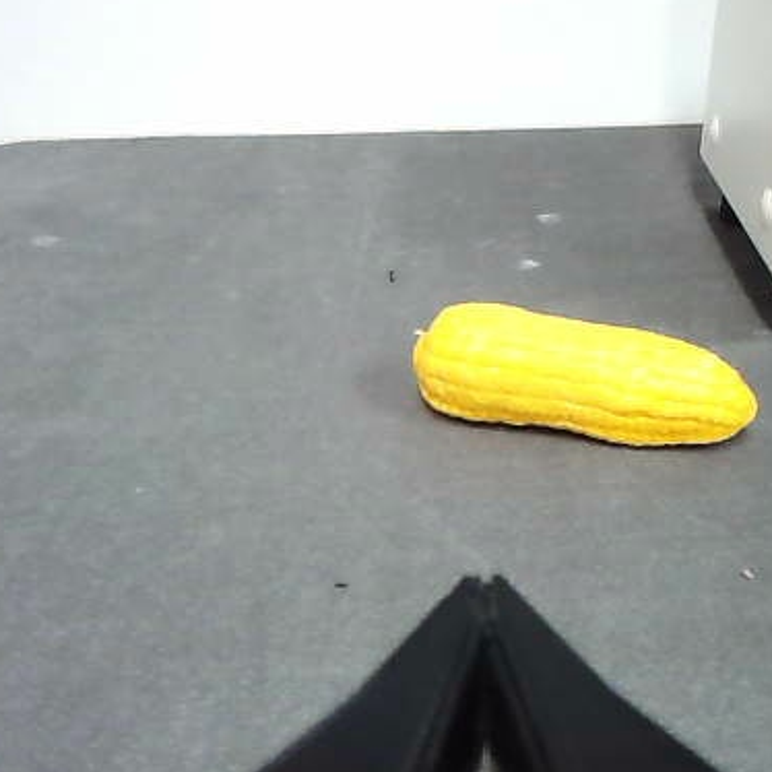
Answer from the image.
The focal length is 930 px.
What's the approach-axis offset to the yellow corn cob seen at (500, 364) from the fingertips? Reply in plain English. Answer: Looks like 24.0 centimeters.
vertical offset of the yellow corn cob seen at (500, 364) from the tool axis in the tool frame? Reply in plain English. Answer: Move 3.6 centimeters down.
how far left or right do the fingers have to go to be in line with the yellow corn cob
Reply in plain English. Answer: Roughly 0.6 centimeters right for the yellow corn cob.
